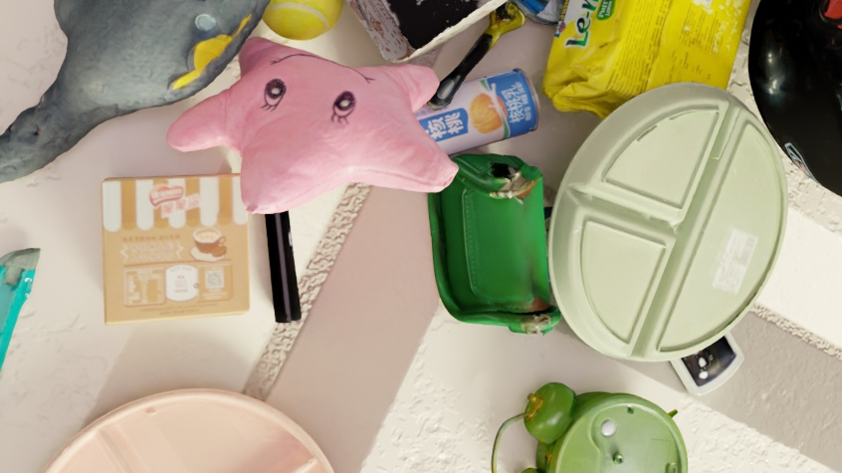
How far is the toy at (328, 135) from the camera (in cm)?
61.6
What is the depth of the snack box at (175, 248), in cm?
63.2
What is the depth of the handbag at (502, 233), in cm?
67.8
